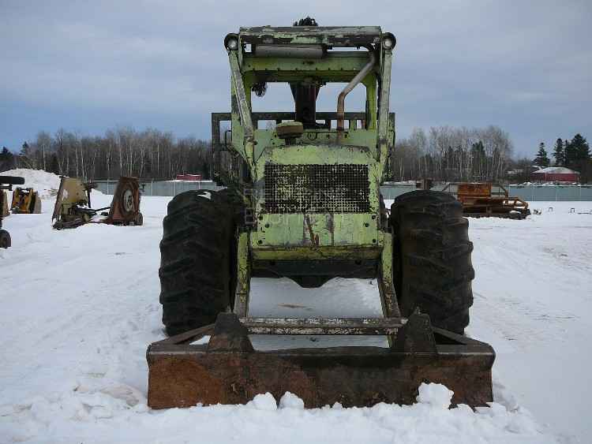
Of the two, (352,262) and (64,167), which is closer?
(352,262)

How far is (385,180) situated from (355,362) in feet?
6.88

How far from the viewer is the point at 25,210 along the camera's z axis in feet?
79.9

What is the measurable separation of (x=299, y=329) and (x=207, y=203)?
1655 millimetres

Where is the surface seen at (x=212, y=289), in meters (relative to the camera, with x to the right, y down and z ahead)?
(-0.71, 0.58, 4.52)

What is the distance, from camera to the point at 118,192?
18.1 m

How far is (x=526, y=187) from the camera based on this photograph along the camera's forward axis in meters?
47.8

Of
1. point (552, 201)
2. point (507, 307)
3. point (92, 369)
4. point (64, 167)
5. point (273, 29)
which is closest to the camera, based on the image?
point (92, 369)

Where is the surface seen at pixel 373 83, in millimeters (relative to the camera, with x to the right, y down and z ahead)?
(818, -1462, 5547)

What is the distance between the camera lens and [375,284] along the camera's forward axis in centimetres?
808

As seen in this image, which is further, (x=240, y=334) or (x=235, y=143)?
(x=235, y=143)

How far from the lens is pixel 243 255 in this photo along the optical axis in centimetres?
441

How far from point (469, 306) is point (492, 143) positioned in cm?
7808

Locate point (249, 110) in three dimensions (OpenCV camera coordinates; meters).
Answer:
(-0.45, -1.07, 5.09)

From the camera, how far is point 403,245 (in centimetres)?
452

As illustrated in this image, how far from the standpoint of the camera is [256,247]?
13.5 ft

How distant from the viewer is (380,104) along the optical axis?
185 inches

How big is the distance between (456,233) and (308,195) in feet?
4.18

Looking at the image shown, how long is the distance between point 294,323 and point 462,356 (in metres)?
1.12

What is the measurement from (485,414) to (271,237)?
1928 millimetres

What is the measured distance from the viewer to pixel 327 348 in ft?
11.3

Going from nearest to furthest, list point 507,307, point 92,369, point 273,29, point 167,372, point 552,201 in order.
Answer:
point 167,372 → point 92,369 → point 273,29 → point 507,307 → point 552,201

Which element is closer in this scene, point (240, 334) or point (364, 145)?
point (240, 334)
